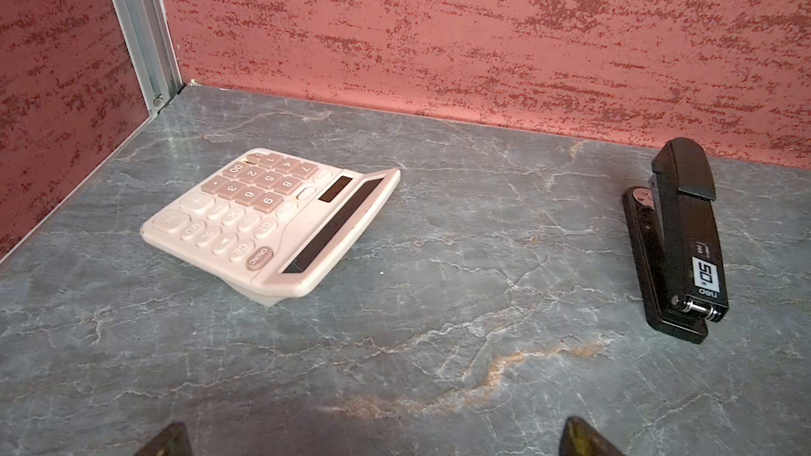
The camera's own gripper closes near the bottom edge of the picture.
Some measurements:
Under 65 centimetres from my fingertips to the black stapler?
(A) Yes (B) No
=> A
